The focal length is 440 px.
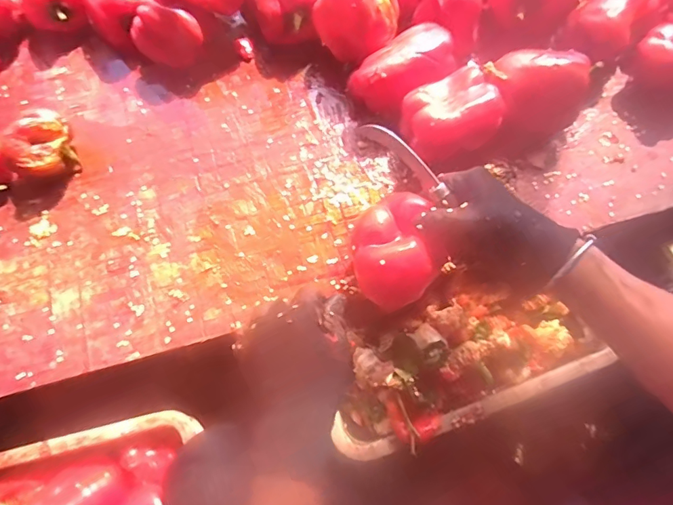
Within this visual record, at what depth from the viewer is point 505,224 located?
13.40 inches

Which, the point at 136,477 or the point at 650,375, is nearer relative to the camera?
the point at 650,375

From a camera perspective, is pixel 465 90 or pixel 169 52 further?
pixel 169 52

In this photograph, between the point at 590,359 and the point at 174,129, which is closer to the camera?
the point at 590,359

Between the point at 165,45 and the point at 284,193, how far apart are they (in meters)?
0.234

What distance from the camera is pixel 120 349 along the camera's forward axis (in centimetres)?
47.5

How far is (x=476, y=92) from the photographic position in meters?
0.447

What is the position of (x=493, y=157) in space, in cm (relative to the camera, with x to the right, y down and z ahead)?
(18.8, -11.3, 51.5)

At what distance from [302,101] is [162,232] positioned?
0.229 meters

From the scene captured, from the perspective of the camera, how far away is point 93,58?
63.0cm

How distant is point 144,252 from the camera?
0.506 metres

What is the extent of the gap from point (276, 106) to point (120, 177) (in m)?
0.205

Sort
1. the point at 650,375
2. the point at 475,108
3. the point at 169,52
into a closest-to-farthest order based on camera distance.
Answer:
the point at 650,375
the point at 475,108
the point at 169,52

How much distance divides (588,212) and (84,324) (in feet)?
1.843

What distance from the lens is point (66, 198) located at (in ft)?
1.750

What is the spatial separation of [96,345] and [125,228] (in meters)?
0.130

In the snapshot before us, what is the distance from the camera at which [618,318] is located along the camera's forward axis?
31.7 cm

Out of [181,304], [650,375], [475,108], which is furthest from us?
[181,304]

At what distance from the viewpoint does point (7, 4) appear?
584 millimetres

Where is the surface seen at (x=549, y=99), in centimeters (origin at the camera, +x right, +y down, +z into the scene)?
(23.2, -16.6, 46.6)

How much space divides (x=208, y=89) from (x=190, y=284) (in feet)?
0.832

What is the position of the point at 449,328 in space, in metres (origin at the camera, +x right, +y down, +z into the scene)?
(0.122, 0.081, 0.467)

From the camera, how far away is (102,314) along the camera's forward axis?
488 mm
